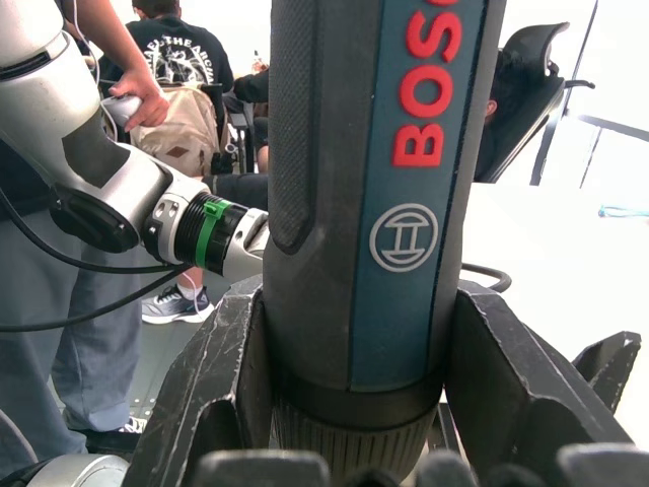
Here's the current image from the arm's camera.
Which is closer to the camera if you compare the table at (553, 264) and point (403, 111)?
Point (403, 111).
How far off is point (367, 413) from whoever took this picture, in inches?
Approx. 2.9in.
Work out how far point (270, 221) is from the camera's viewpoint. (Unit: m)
Approx. 0.071m.
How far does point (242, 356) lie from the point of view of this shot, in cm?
Approx. 6.2cm.
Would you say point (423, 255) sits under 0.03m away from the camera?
No.
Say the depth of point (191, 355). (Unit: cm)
Approx. 6.4cm.
